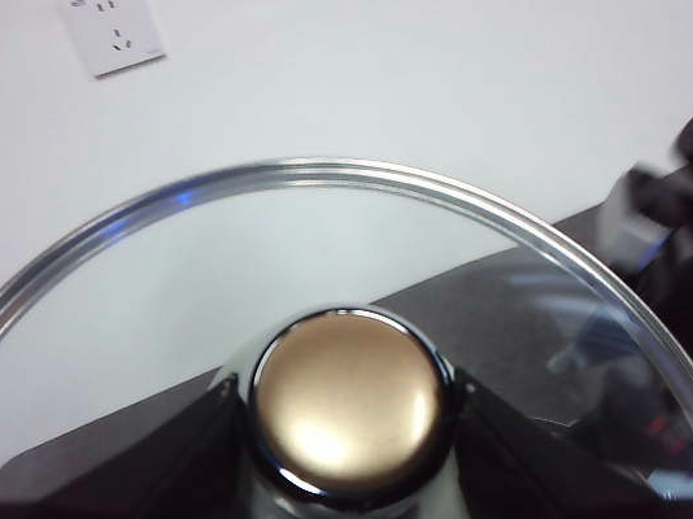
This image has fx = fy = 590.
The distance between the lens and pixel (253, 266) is 81.3 cm.
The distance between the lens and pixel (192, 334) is 81.9 cm.
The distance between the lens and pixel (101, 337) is 80.7 cm.
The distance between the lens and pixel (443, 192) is 18.6 cm.
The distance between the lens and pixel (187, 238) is 80.6 cm.
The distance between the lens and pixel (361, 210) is 81.9 cm.
